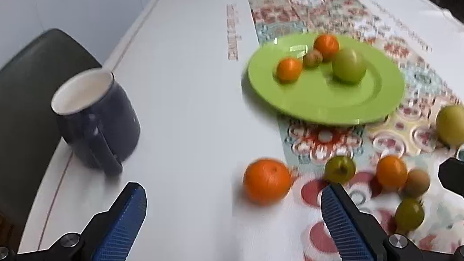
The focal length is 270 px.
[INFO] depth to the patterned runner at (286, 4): 60.2 cm.
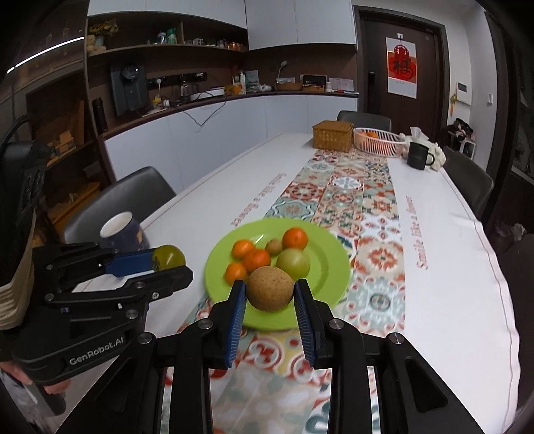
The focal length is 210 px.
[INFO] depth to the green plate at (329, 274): 28.5 cm.
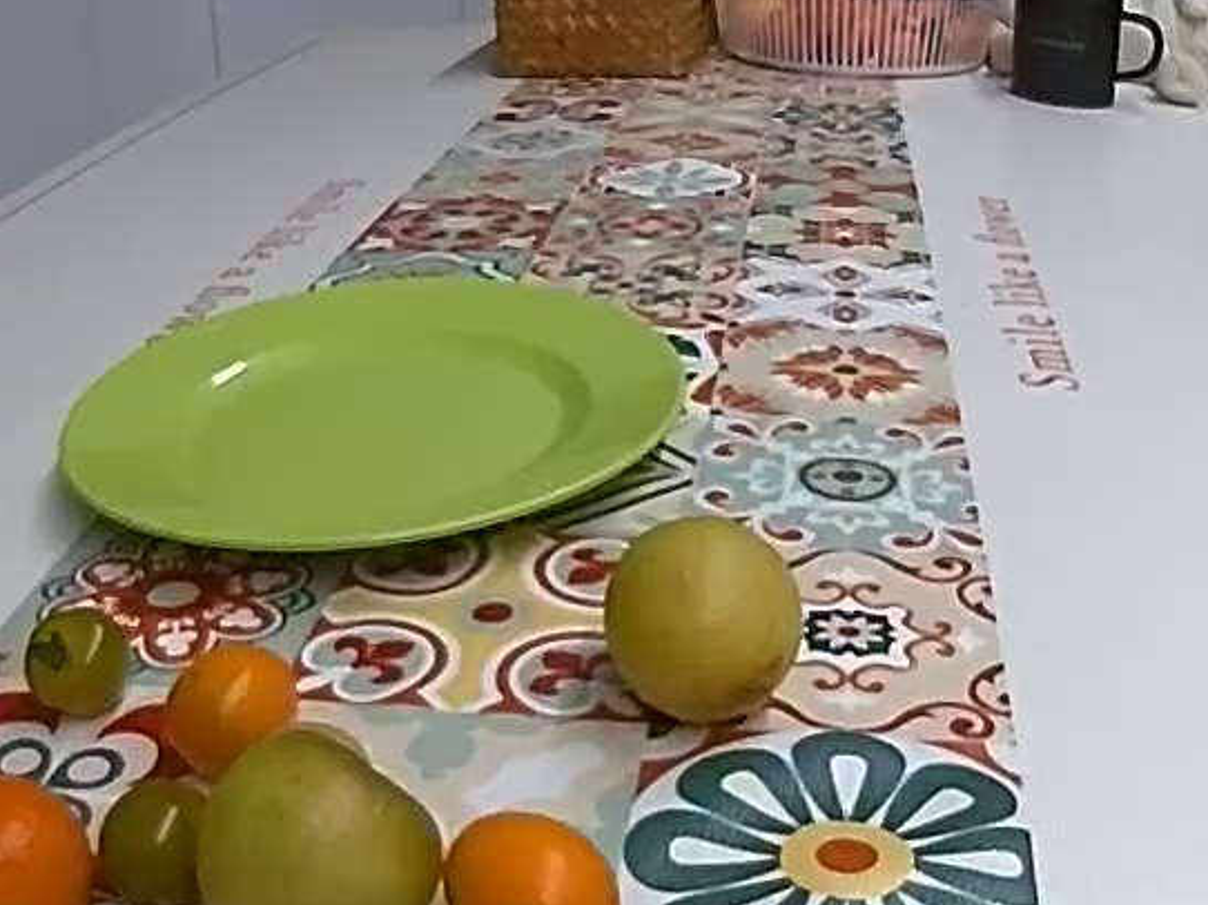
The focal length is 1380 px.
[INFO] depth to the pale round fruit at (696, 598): 31.8 cm.
